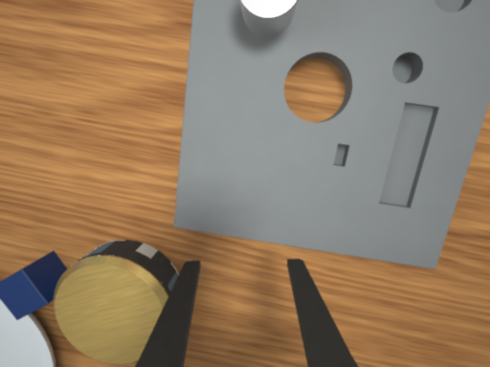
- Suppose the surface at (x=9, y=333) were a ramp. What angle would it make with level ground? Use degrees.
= 0
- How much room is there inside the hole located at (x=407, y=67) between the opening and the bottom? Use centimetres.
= 1.3
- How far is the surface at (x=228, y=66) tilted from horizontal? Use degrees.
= 0
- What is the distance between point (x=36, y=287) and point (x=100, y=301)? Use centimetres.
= 5.0
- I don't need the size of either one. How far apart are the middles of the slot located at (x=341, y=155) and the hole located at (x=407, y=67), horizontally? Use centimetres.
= 6.1
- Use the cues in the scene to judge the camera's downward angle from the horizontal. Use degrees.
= 77
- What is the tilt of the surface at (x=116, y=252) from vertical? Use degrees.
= 2
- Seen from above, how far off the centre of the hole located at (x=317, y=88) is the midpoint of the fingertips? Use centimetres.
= 9.4
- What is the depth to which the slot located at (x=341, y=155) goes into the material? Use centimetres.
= 0.7
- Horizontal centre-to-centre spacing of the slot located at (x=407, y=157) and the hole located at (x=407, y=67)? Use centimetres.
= 5.2
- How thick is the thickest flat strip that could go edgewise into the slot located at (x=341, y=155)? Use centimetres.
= 0.7
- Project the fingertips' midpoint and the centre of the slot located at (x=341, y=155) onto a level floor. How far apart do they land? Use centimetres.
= 7.2
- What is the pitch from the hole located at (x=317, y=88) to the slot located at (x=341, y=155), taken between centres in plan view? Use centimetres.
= 4.3
